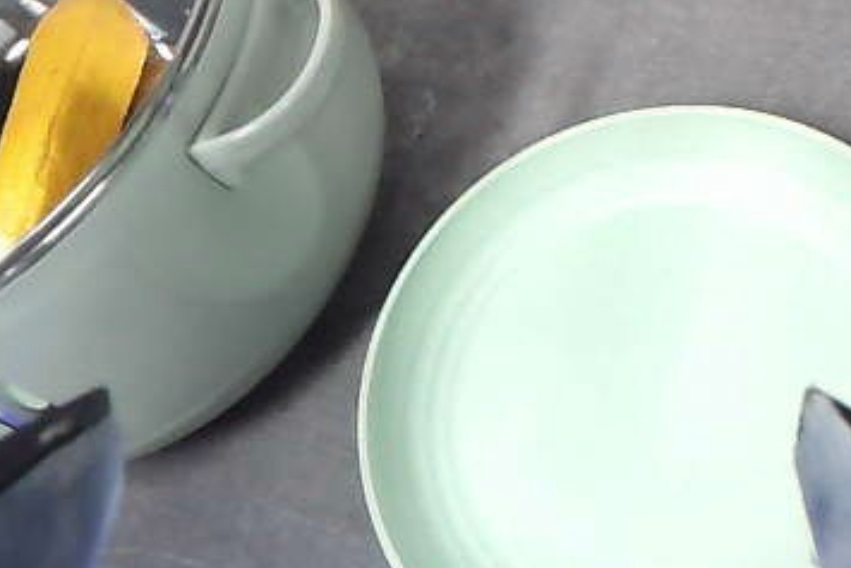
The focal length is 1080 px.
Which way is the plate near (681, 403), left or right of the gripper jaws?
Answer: right
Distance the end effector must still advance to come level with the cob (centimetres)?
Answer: 28.8
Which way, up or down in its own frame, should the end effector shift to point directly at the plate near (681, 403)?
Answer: down
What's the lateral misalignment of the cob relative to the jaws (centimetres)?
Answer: left 15.2
